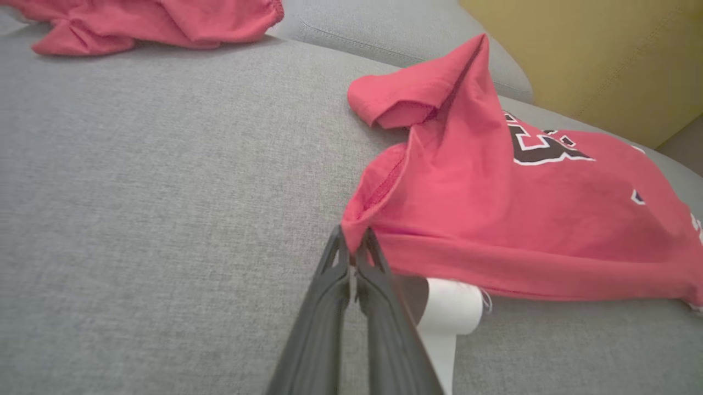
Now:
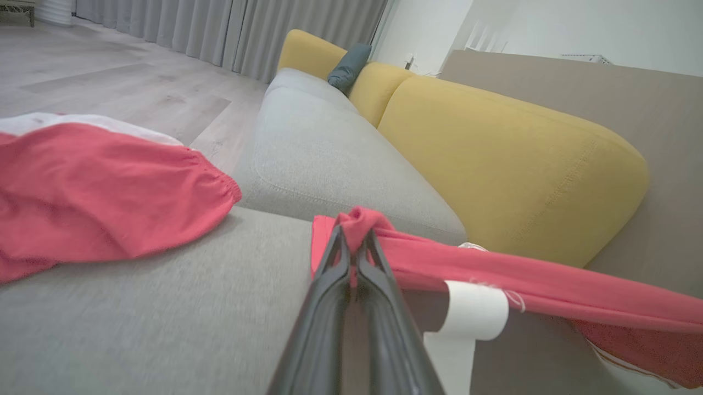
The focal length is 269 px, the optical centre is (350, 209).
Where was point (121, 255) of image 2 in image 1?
[183, 40]
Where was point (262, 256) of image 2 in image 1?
[307, 61]
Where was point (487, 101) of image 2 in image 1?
out of view
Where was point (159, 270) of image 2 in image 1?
[216, 58]
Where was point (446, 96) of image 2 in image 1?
out of view
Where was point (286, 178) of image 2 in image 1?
[331, 21]
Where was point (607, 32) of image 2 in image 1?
out of view
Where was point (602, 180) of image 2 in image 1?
out of view
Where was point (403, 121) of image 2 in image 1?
out of view
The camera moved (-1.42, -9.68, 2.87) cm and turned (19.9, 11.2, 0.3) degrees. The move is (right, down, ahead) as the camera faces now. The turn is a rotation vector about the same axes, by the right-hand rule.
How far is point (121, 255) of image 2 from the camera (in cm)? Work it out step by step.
Match in image 1: (183, 40)
Lens distortion: too large to triangulate
Depth by eye: about 19.1 cm
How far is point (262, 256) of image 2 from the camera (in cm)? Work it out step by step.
Match in image 1: (307, 61)
Lens distortion: small
Without the rotation = (307, 61) rotated by (-19.9, -11.2, -0.3) degrees = (258, 163)
Parallax in y = 163 - 256 = -93 px
Pixels from centre = 163 - 209 = -46 px
Depth = (focal length * move down - pixels from centre * move ahead) / parallax = (269 * (-9.68) - (-46) * 2.87) / (-93) = (-2603.92 - (-132.02)) / (-93) = -2471.9 / (-93) = 26.6 cm
